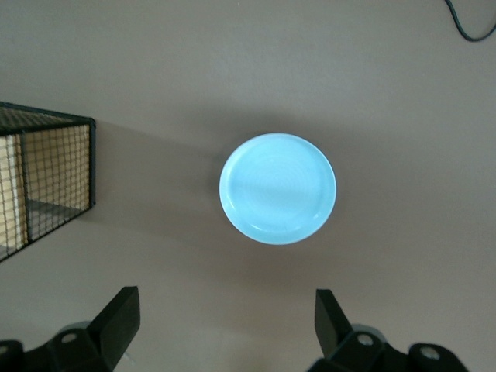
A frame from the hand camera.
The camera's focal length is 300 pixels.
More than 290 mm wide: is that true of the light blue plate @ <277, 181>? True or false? False
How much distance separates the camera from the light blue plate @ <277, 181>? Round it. Approx. 49 cm
